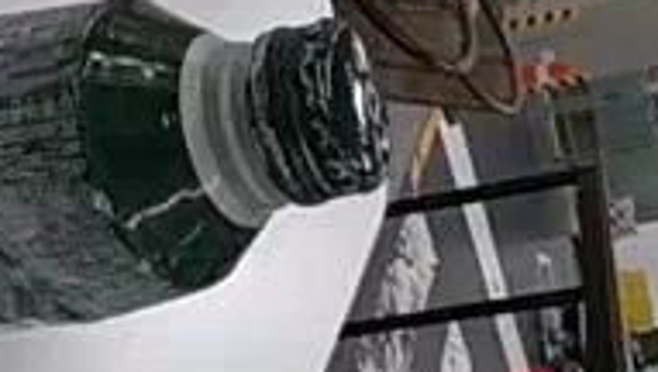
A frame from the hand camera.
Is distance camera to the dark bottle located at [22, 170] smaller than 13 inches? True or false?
True.
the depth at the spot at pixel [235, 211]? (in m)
Around 0.162 meters.
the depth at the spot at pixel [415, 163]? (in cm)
Its depth is about 364.2 centimeters.
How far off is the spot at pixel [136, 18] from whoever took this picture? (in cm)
Close to 16.1 centimeters.
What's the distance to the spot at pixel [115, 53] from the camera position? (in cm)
It's roughly 15.3 centimeters from the lens.
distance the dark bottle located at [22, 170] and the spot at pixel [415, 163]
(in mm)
Somewhere around 3526 millimeters.
